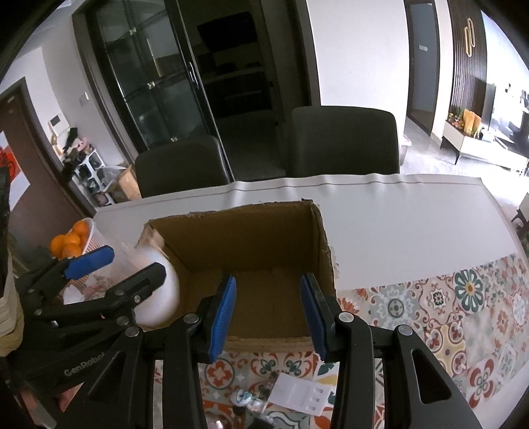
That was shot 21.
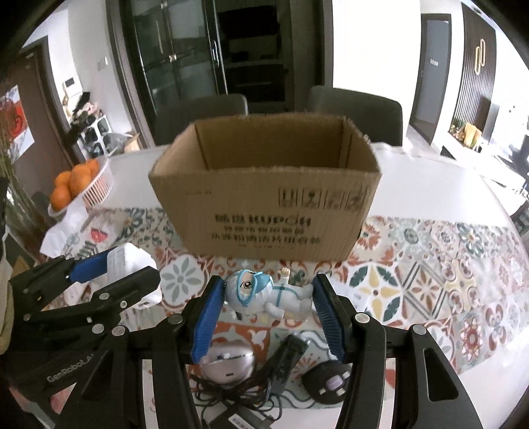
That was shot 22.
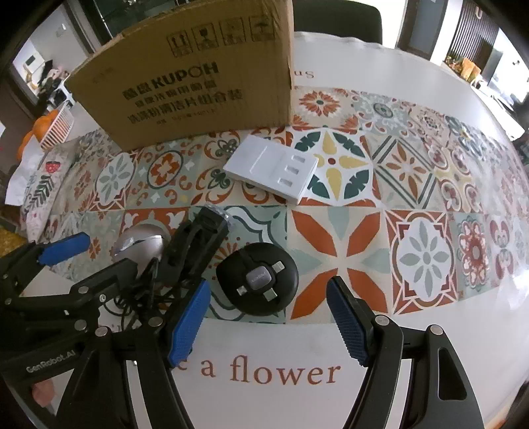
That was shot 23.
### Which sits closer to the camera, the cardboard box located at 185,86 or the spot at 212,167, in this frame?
the cardboard box located at 185,86

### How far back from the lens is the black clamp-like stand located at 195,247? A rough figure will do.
146 mm

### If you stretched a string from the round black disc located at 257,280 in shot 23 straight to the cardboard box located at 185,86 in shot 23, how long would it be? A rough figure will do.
180 mm

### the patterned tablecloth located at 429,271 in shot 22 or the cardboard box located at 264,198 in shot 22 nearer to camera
the cardboard box

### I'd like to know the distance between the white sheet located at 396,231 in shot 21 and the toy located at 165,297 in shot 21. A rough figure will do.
401 mm

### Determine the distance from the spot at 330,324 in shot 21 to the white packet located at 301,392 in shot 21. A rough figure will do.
219 mm

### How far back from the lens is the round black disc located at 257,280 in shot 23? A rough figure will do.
134 mm

